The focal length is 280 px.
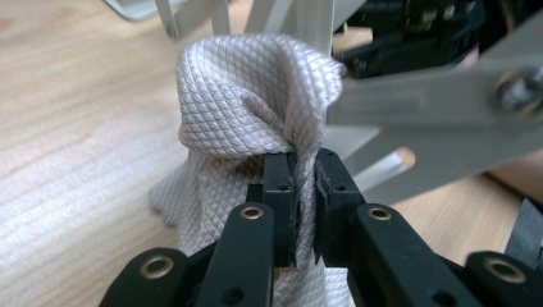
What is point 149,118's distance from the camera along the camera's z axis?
18.5 cm

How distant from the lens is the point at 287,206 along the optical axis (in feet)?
0.252

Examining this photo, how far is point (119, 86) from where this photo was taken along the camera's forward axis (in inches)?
7.35

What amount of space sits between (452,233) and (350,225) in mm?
219

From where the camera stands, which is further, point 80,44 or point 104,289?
point 80,44

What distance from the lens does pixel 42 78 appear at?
170mm

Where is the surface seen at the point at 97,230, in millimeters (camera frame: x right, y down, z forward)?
(-93, 41, 148)

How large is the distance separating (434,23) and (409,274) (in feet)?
0.643

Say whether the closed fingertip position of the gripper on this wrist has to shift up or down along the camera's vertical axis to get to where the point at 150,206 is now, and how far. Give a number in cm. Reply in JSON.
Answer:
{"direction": "down", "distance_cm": 2.4}

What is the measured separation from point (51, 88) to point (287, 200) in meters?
0.176

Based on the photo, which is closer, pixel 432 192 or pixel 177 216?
pixel 177 216

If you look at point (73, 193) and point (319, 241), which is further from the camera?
point (73, 193)

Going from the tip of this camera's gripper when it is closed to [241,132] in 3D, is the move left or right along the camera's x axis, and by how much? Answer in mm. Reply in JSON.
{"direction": "left", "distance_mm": 20}

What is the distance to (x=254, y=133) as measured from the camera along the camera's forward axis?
0.323ft

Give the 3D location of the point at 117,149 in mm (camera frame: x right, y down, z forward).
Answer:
(-94, -3, 169)

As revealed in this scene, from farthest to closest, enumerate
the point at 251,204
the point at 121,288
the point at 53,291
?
1. the point at 53,291
2. the point at 251,204
3. the point at 121,288

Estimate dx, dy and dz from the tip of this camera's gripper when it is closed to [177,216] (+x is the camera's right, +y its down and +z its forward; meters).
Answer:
(-0.065, 0.030, 0.049)

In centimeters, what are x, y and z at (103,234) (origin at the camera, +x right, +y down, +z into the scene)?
(-9.1, 4.4, 14.8)

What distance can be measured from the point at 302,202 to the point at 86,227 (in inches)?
4.95

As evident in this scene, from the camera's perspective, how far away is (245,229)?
0.066 m

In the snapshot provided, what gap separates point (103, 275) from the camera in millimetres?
141

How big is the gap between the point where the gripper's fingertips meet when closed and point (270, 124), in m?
0.023

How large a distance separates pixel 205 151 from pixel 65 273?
4.03 inches

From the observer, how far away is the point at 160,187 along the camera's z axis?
0.168 m

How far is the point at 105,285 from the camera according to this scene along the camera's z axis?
14.0cm

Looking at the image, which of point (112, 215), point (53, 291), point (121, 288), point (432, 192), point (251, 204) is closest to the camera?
point (121, 288)

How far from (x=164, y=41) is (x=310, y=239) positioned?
0.196 m
